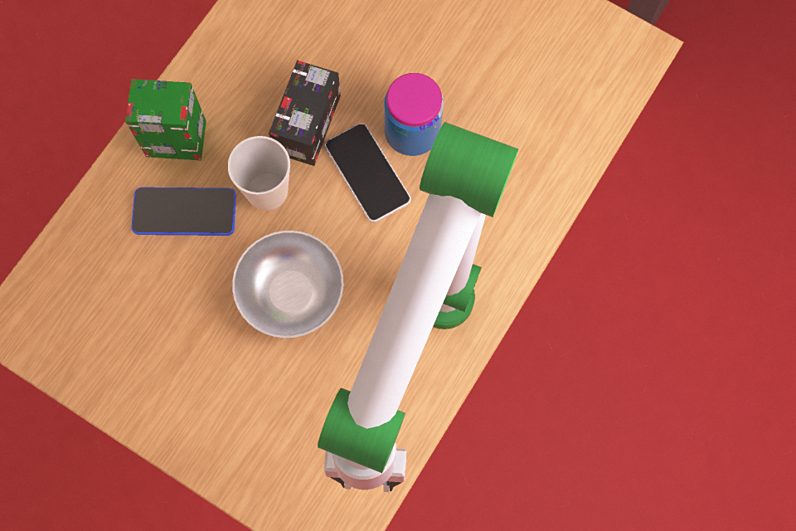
In the depth comparison of the surface at (591, 465) and the bowl at (288, 284), the closer one is the bowl at (288, 284).
In the depth comparison of the surface at (760, 31) and the cup at (260, 171), the closer one is the cup at (260, 171).
In the depth comparison of the box at (306, 111) and the surface at (46, 500), the closer one is the box at (306, 111).
In the depth comparison of the surface at (117, 115) and the surface at (262, 317), the closer one is the surface at (262, 317).
Between the surface at (259, 187) and the bowl at (288, 284), the distance is 0.16 metres.
The depth of the surface at (259, 187) is 1.58 metres.
